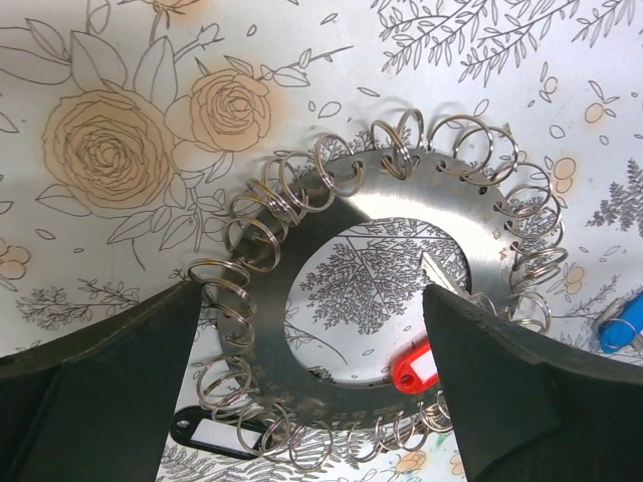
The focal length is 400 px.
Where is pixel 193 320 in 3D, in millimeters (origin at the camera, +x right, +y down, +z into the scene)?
(-44, 28, 145)

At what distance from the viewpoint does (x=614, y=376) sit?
0.213 feet

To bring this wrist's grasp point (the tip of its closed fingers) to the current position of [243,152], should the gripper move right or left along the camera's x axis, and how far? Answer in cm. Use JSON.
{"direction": "left", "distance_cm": 2.3}

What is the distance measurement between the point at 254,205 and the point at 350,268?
48 millimetres

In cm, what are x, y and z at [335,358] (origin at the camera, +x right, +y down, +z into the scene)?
(1.0, 5.3, 18.2)

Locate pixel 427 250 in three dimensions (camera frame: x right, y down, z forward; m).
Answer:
(0.049, 0.003, 0.169)

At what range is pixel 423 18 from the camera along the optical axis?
13.2 centimetres

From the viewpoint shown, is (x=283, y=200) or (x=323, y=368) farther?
(x=323, y=368)

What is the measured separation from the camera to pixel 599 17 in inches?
5.73

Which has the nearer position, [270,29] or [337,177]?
[270,29]

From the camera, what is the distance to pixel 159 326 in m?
0.113

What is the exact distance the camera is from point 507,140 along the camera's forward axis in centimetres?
15.7

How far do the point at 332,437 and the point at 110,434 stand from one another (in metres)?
0.140

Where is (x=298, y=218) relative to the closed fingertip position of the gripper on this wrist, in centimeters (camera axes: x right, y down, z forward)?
(-0.4, -2.8, 0.0)

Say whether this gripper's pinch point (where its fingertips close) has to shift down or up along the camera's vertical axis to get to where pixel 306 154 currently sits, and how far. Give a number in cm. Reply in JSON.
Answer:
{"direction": "up", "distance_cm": 5.0}

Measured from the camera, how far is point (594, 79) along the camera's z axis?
0.155 m

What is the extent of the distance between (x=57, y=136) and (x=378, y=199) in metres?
0.111

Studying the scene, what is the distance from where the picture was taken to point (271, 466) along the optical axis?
20.1 centimetres

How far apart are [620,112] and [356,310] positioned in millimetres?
139

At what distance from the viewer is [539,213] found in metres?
0.176

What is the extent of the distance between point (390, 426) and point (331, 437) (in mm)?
33

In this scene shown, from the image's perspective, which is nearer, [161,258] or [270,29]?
[270,29]

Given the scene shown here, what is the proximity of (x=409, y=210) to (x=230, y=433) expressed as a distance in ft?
0.431

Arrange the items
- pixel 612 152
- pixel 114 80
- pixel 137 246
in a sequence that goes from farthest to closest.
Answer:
pixel 612 152 → pixel 137 246 → pixel 114 80

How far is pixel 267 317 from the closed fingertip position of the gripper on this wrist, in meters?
0.026

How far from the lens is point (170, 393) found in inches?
4.79

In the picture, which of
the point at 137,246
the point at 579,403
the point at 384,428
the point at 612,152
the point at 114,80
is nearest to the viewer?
the point at 579,403
